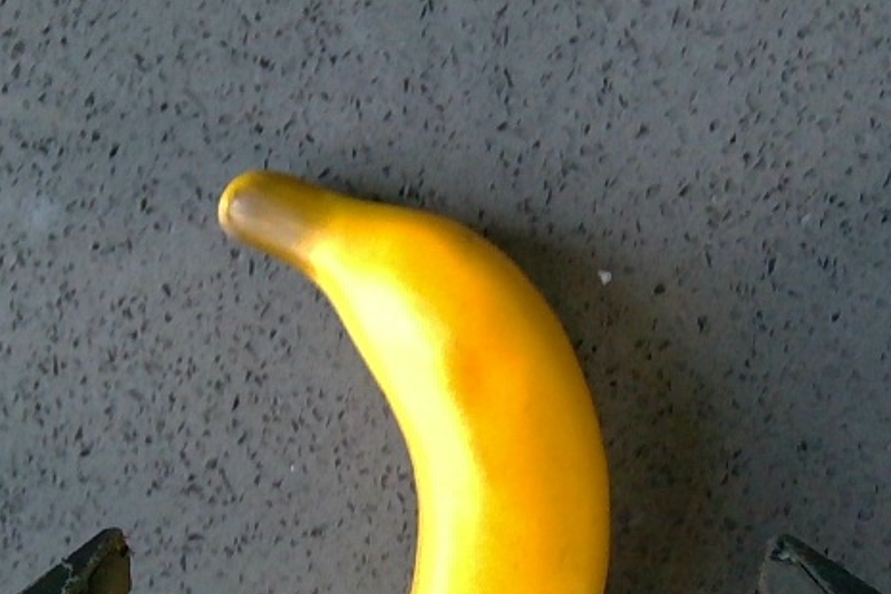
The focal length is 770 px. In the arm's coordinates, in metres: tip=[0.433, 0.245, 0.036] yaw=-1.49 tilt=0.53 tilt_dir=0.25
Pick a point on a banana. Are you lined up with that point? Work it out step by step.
Banana: pixel (466, 351)
Spot straight below the gripper: (448, 500)
Error right in the picture ≈ 0.003 m
Error up in the picture ≈ 0.029 m
Picture right, in the arm's axes = (cos(yaw), sin(yaw)) = (cos(-1.49), sin(-1.49)) = (0.081, -0.997)
Picture up, in the arm's axes = (-sin(yaw), cos(yaw)) = (0.997, 0.081)
Move = error right × picture right + error up × picture up = 0.003 × (0.081, -0.997) + 0.029 × (0.997, 0.081) = (0.029, -0.001) m
Goal = tip + move = (0.433, 0.245) + (0.029, -0.001) = (0.462, 0.244) m
Length of the move = √(0.029² + (-0.001)²) = 0.029 m
Lined up (within 0.02 m)? 0.029 ≥ 0.02, so no
